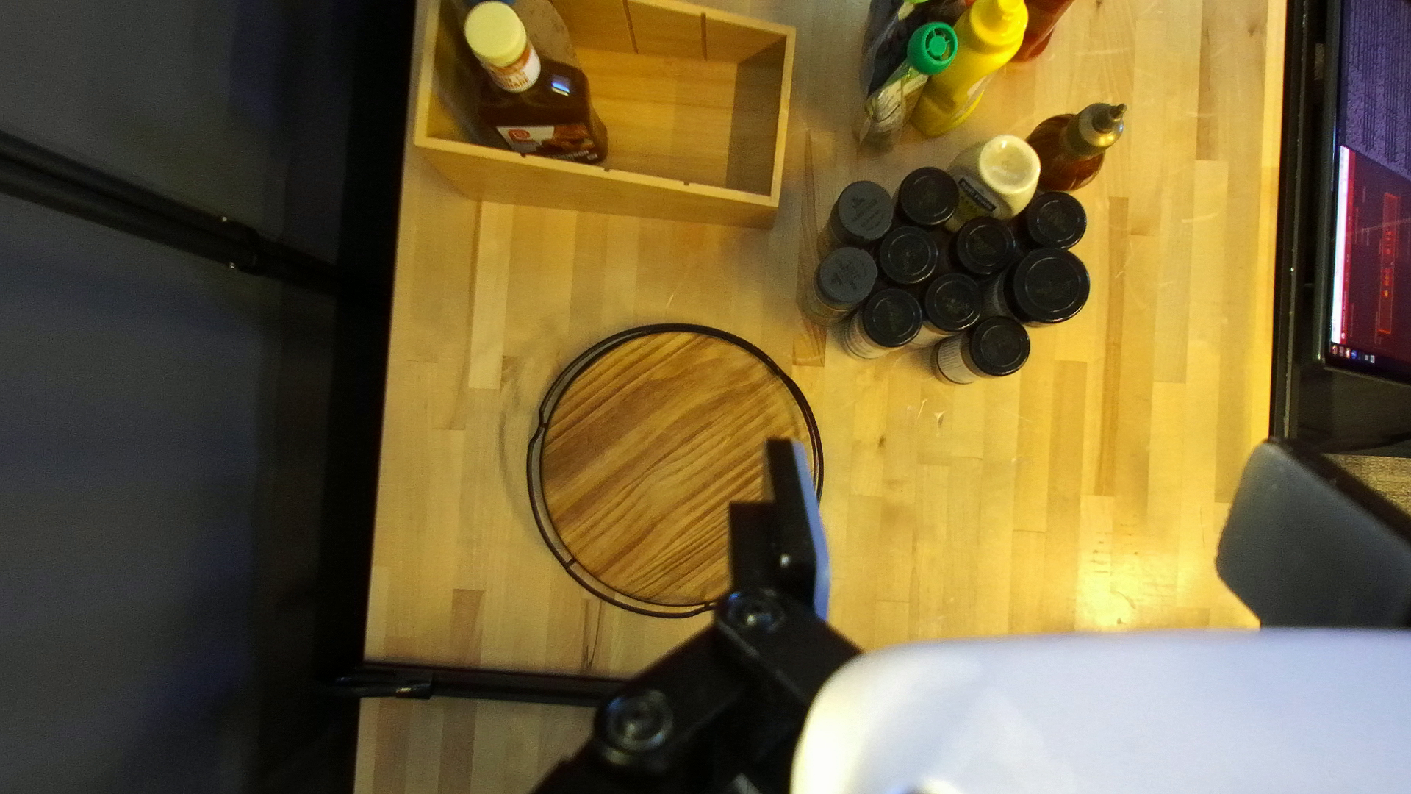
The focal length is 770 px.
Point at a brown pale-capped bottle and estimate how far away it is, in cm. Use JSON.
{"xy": [1070, 139], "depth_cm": 53.6}
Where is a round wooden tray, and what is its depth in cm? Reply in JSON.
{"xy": [669, 403], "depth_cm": 64.8}
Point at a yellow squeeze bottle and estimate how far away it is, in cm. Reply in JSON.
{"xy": [943, 114], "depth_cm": 63.2}
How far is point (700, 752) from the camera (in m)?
0.098
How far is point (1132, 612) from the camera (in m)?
0.665
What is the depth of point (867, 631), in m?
0.666
